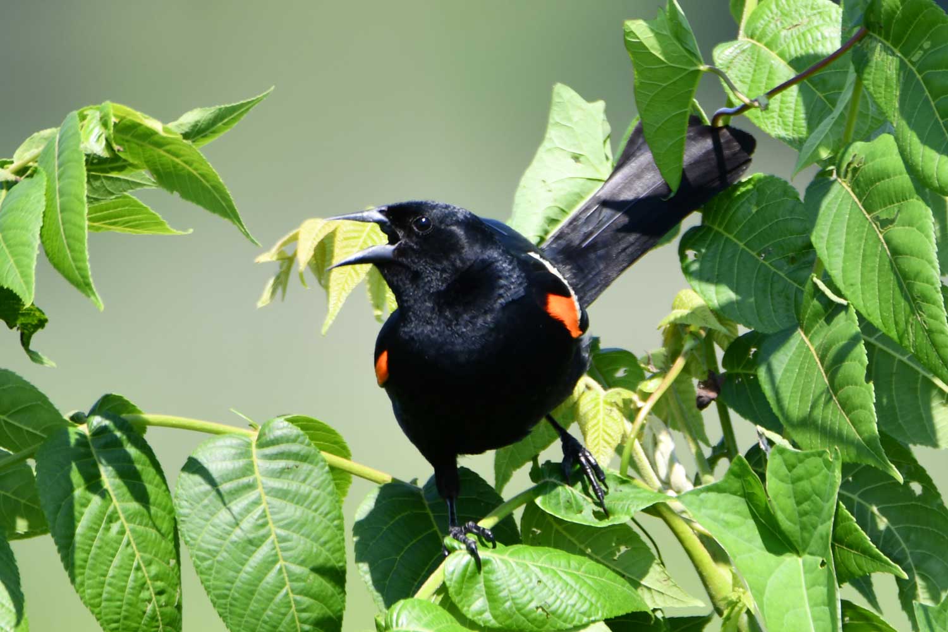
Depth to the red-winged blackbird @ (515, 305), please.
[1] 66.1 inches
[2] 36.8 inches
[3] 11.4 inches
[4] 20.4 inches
[4]
